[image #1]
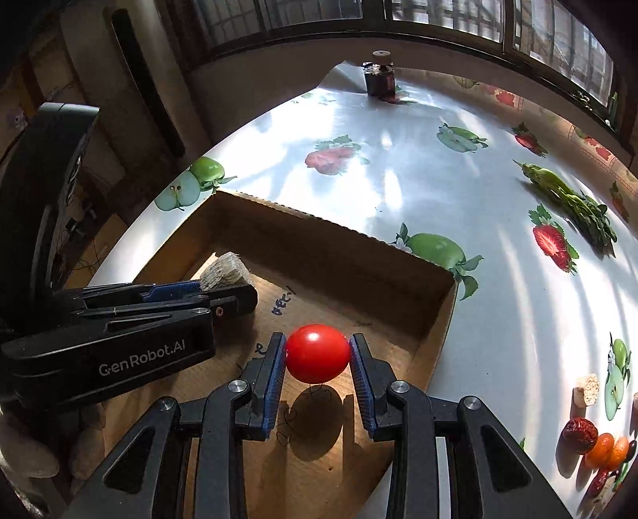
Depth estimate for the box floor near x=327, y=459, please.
113 mm
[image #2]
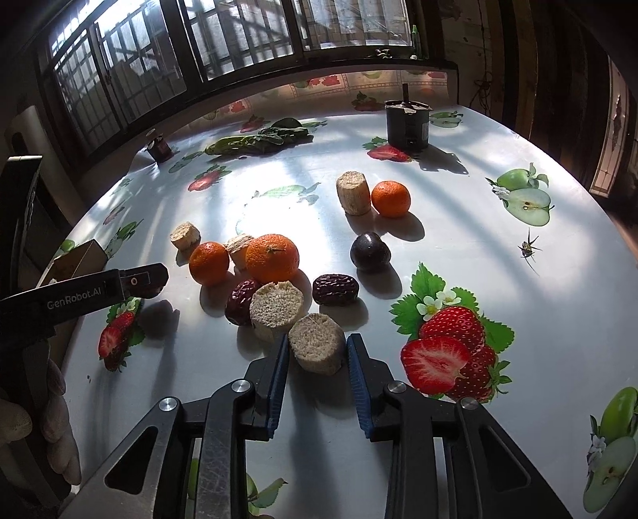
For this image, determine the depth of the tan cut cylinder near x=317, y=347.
108 mm
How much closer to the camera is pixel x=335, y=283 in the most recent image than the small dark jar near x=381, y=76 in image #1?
182 mm
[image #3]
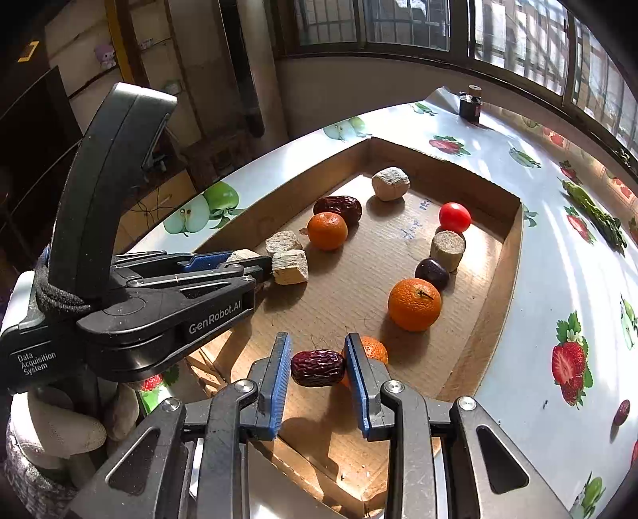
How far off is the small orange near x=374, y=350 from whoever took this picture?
127 mm
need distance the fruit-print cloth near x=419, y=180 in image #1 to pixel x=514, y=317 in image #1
161 mm
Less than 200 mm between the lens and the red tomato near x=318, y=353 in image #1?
yes
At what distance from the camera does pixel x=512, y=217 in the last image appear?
196 mm
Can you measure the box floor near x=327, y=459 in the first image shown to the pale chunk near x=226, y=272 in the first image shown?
131 mm
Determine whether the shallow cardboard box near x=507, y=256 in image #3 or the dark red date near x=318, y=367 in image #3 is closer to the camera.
the dark red date
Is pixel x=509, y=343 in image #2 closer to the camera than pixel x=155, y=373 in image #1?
no
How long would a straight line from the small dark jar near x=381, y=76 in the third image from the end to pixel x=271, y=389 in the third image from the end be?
489 mm
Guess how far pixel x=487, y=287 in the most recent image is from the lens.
170 mm
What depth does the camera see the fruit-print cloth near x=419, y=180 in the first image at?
222 mm
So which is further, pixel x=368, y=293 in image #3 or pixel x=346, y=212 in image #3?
pixel x=346, y=212 in image #3
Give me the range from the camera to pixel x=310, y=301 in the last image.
181 mm
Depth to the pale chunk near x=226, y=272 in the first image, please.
148 mm
